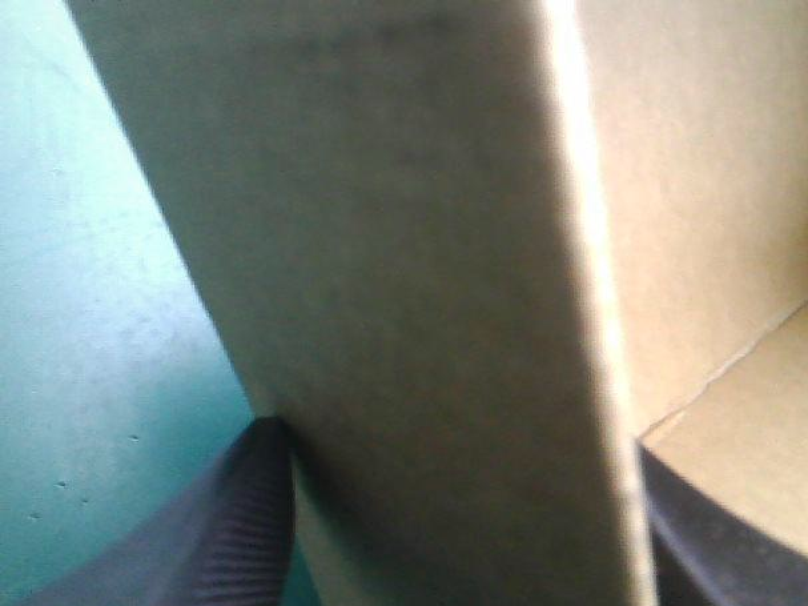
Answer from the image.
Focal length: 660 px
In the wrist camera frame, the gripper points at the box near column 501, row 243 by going up.
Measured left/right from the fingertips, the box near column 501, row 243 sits 0.006 metres to the right.
